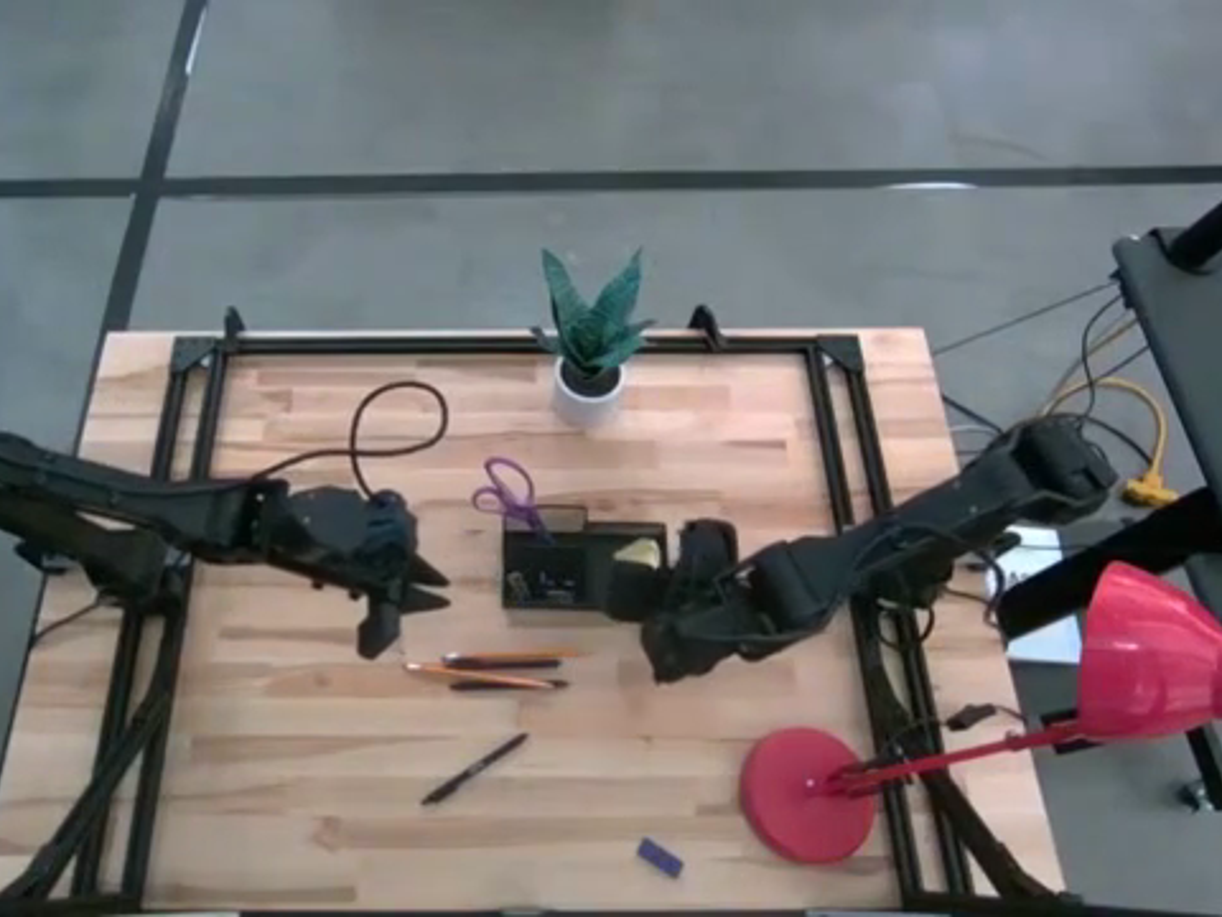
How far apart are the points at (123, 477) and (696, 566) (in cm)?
54.7
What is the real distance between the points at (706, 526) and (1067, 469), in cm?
30.9
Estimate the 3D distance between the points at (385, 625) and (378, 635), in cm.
1.2
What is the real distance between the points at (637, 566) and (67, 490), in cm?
53.1
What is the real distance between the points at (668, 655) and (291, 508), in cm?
35.5
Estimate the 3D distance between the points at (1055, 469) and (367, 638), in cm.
61.5
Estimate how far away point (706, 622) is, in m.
0.707
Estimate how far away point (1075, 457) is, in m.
0.664
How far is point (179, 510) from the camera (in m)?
0.727
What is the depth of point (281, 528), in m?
0.741
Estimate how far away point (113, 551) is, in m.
0.885
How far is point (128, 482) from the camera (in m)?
0.718
